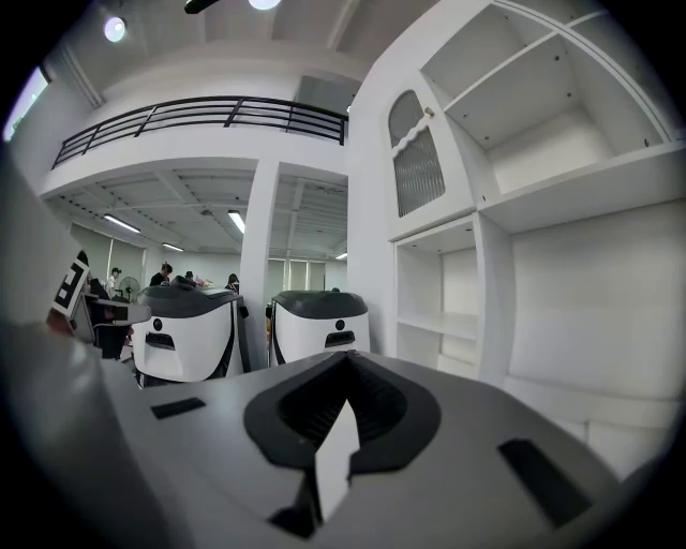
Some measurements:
Prompt: How far is point <340, 159> from me, looking through this camera?
Options: 168 cm | 104 cm
Response: 168 cm

Prompt: What distance is there between point <453, 325> and point <340, 159>?
Options: 699 cm | 203 cm | 376 cm | 1298 cm
Response: 203 cm

Prompt: depth from camera for point <490, 343>
Options: 26 cm | 49 cm | 94 cm | 181 cm
Response: 26 cm

Prompt: Estimate the camera's range to point <341, 171>.
Options: 565 cm | 307 cm | 167 cm
Response: 167 cm

Prompt: Range to point <375, 184>?
Options: 39 cm | 67 cm | 113 cm | 23 cm
Response: 113 cm

Prompt: Please determine how far apart point <263, 224> and point <375, 184> are.
Options: 204 cm | 100 cm | 24 cm | 50 cm
Response: 100 cm

